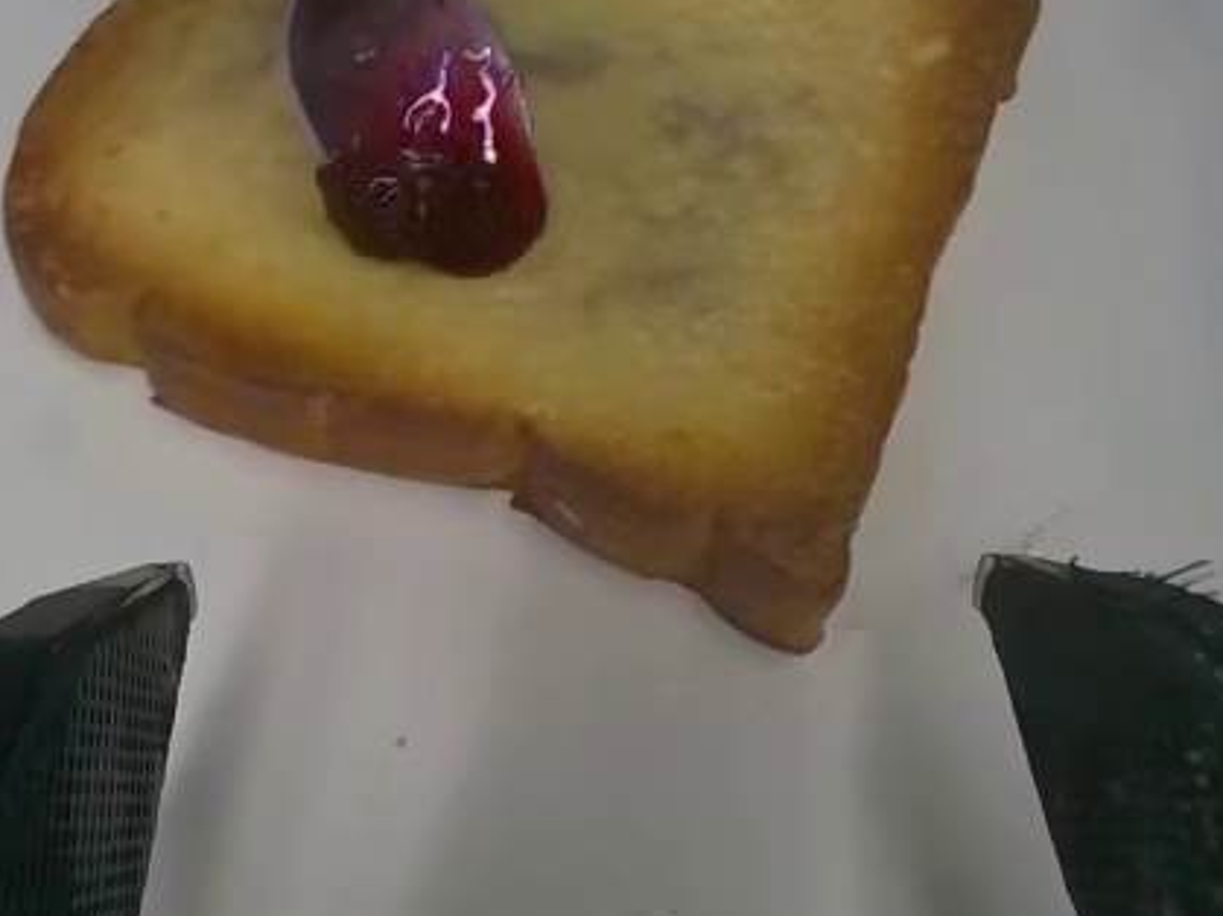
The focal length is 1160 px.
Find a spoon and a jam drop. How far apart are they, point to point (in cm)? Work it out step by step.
Spoon: pixel (410, 94), depth ~ 13.3 cm
Jam drop: pixel (436, 185), depth ~ 13.6 cm
Gap in the image plane ~ 1.0 cm
Depth gap = 13.6 - 13.3 = 0.3 cm
Straight-line distance = sqrt(gap in the image plane**2 + depth gap**2) = sqrt(1.0**2 + 0.3**2) = 1.0 cm
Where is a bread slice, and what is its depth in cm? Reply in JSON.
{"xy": [760, 103], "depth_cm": 15.3}
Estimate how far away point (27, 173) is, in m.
0.164
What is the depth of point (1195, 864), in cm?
7.1
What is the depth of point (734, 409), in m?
0.128
